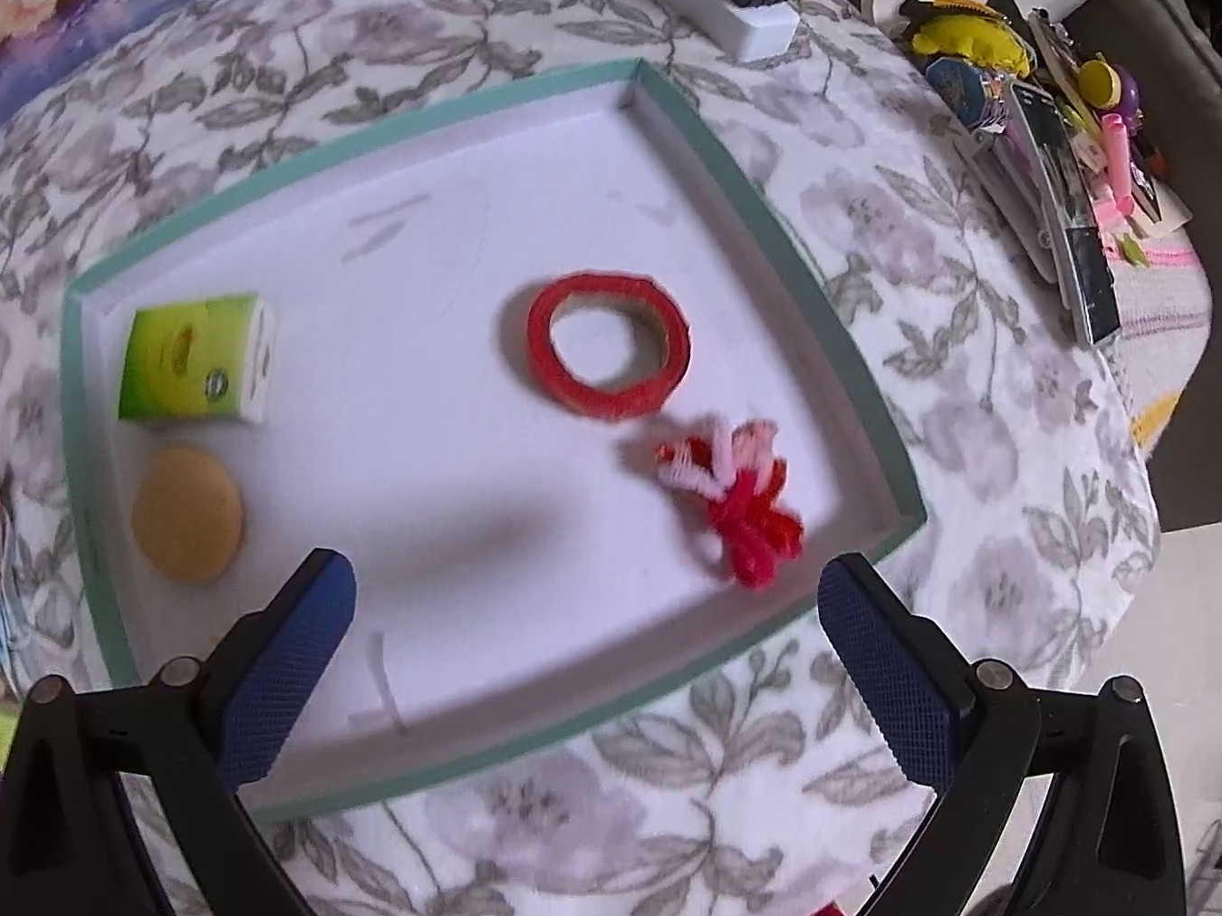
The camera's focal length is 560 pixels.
| the red tape roll real width | 2.2 inches. |
